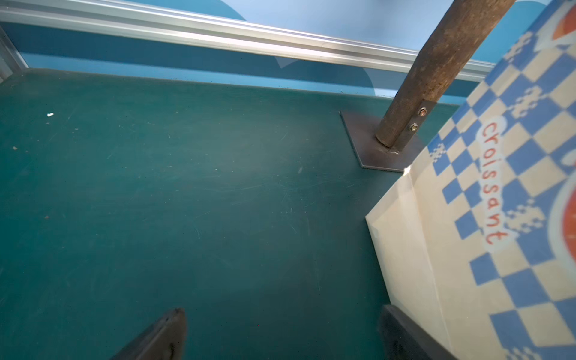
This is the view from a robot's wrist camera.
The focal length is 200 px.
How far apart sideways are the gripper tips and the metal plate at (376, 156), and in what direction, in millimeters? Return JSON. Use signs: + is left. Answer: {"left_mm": -138}
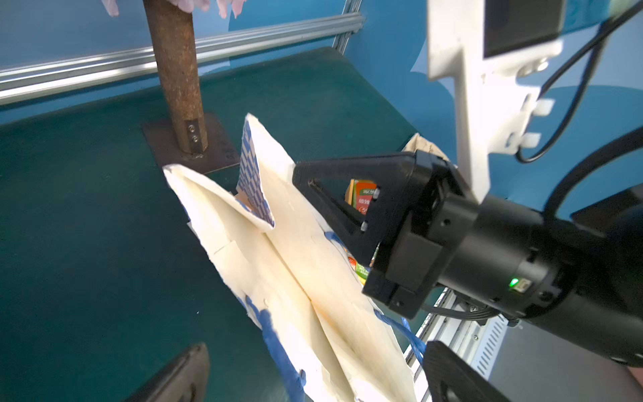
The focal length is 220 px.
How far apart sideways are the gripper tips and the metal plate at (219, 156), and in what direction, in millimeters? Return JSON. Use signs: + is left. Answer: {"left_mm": 190}
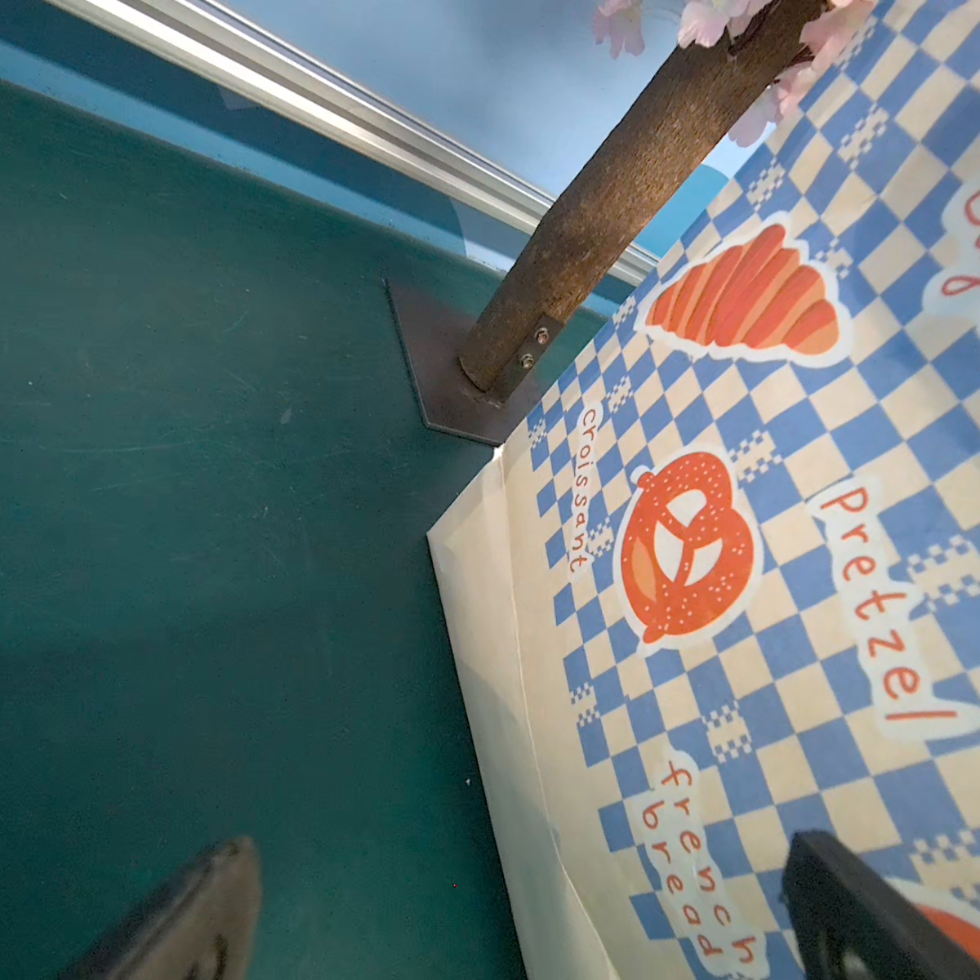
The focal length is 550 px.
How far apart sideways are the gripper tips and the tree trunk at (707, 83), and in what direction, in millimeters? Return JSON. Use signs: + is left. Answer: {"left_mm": -97}
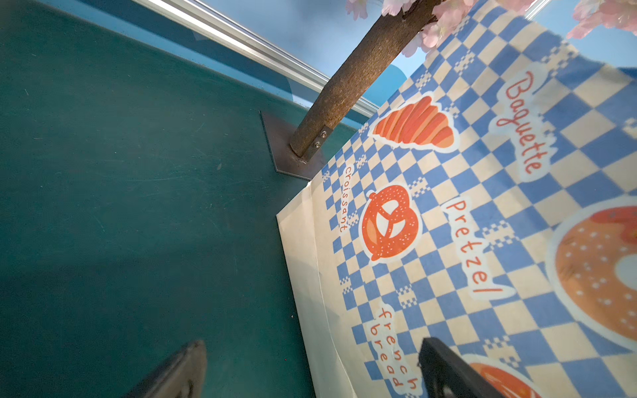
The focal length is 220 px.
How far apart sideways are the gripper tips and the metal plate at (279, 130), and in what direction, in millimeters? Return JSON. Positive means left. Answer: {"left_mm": 63}
